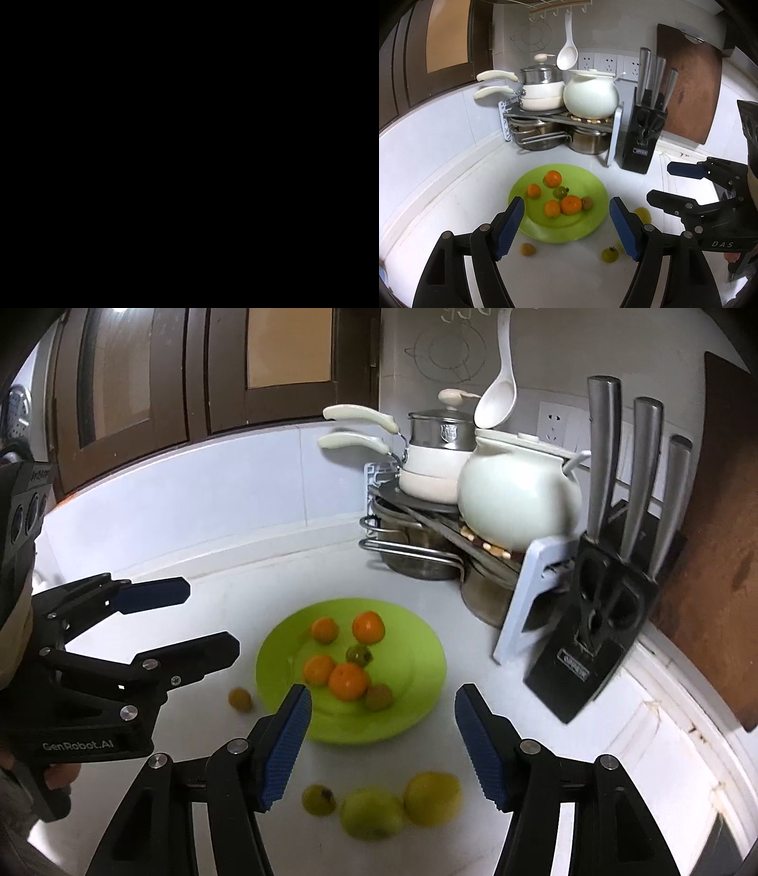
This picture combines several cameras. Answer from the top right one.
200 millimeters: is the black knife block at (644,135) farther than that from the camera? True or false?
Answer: True
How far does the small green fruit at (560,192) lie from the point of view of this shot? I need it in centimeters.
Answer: 31.1 centimeters
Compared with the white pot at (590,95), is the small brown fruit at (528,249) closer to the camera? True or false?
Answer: True
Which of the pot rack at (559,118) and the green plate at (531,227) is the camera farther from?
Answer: The pot rack
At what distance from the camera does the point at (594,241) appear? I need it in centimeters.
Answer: 24.1 centimeters
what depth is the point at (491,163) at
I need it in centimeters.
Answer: 43.7 centimeters
